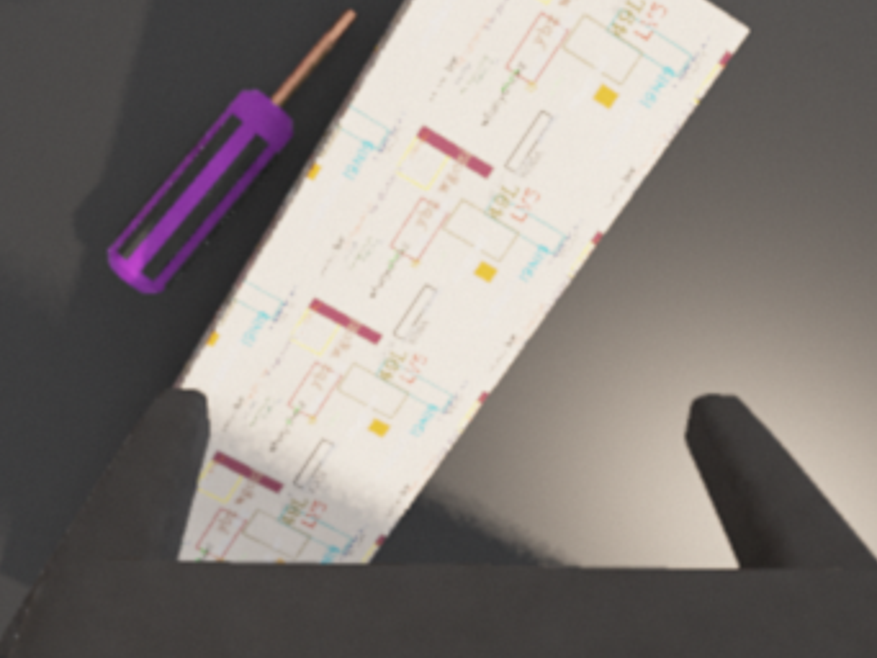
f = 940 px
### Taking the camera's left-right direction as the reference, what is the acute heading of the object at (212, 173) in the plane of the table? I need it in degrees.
49

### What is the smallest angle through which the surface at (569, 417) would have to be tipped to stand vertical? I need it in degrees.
90

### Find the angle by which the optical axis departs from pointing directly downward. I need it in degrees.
16

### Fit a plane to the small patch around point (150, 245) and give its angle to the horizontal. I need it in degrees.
8

